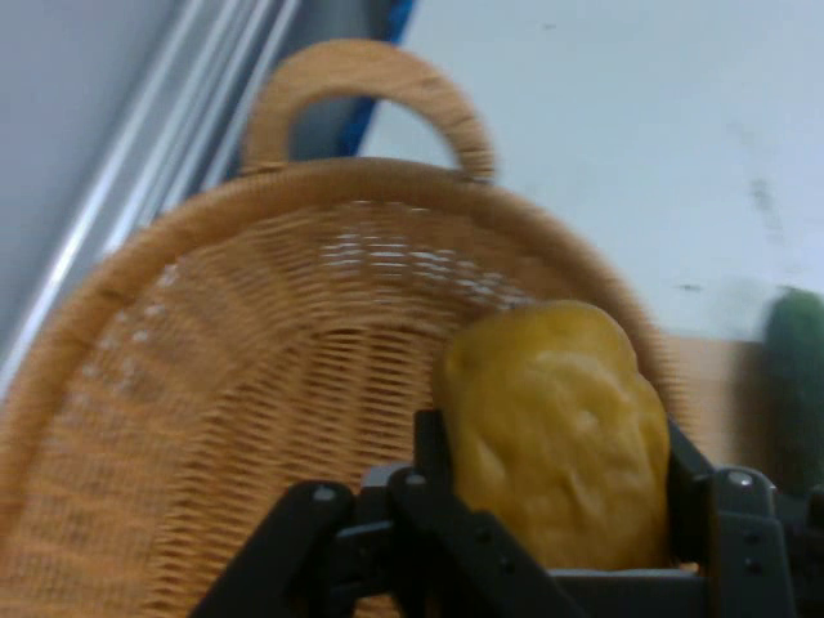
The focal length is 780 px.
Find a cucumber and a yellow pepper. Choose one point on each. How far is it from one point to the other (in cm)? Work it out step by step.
Cucumber: at (793, 344), depth ≈ 31.8 cm
Yellow pepper: at (554, 417), depth ≈ 14.9 cm
Offset in the image plane ≈ 12.7 cm
Depth offset = 31.8 - 14.9 = 16.9 cm
Distance = √(offset in the image plane² + depth offset²) = √(12.7² + 16.9²) = 21.1 cm
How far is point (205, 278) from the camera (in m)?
0.339
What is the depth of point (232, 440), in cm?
34.8
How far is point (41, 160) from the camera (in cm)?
47.9
